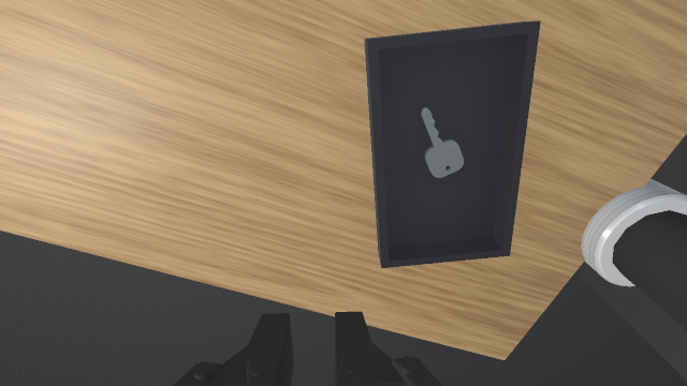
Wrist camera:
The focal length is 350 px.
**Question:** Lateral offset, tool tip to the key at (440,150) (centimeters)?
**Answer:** Around 8.5 cm right.

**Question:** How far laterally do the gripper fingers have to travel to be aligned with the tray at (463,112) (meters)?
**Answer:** 0.099 m right, roughly.

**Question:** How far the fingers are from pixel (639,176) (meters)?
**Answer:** Roughly 0.301 m.

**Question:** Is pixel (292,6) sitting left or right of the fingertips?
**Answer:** Pretty sure it's left.

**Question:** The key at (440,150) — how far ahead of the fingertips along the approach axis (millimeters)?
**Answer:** Estimated 156 mm.

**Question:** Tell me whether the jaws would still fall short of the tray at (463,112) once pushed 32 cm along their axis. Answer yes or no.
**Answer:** No

